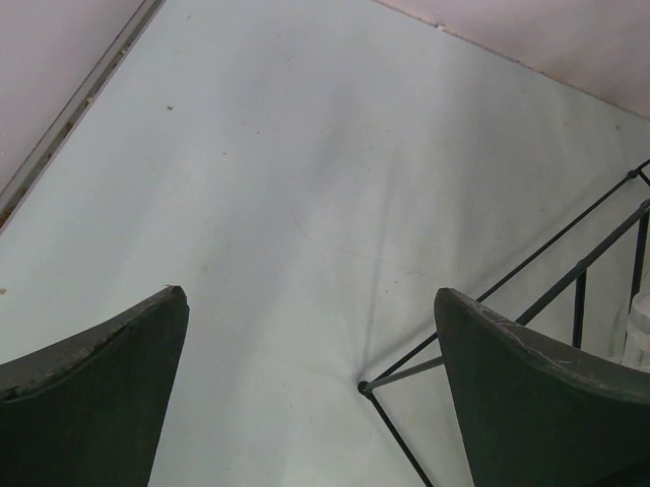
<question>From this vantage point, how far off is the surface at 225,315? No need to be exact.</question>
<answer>15 in</answer>
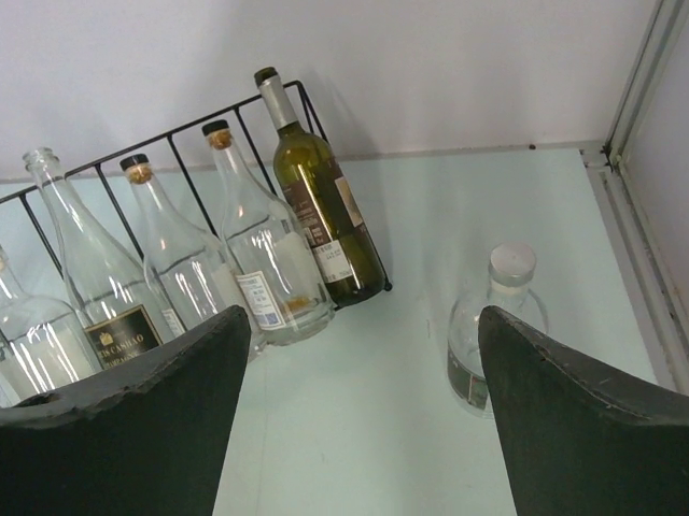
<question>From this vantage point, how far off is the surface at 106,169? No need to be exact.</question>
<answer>34 in</answer>
